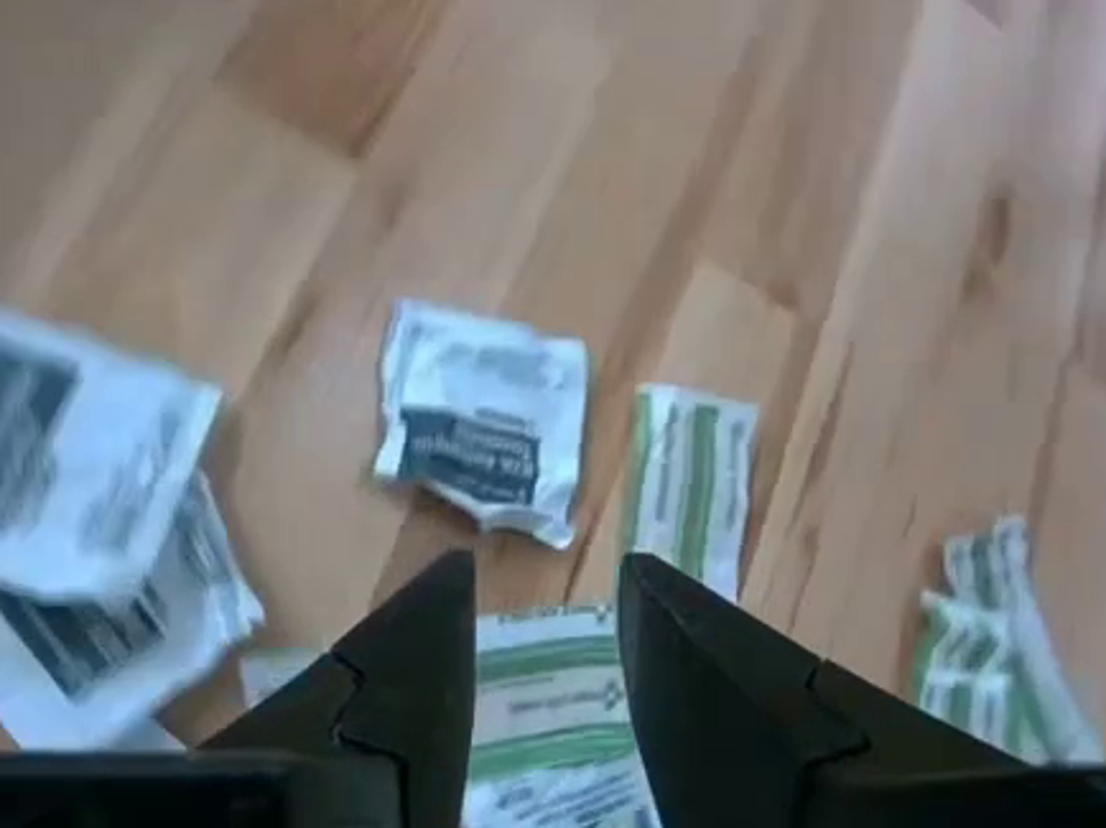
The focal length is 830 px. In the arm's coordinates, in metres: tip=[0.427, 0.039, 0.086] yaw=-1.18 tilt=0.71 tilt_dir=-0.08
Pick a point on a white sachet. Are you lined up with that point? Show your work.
White sachet: at (485, 380)
Going straight down, the gripper lands at: (398, 637)
Error right in the picture ≈ 0.018 m
Error up in the picture ≈ 0.059 m
Picture right, in the arm's axes = (cos(yaw), sin(yaw)) = (cos(-1.18), sin(-1.18)) = (0.381, -0.925)
Picture up, in the arm's axes = (-sin(yaw), cos(yaw)) = (0.925, 0.381)
Move = error right × picture right + error up × picture up = 0.018 × (0.381, -0.925) + 0.059 × (0.925, 0.381) = (0.061, 0.006) m
New position = tip + move = (0.427, 0.039) + (0.061, 0.006) = (0.488, 0.045) m
Distance to move = √(0.061² + 0.006²) = 0.061 m
Lined up (within 0.02 m)? 0.061 ≥ 0.02, so no
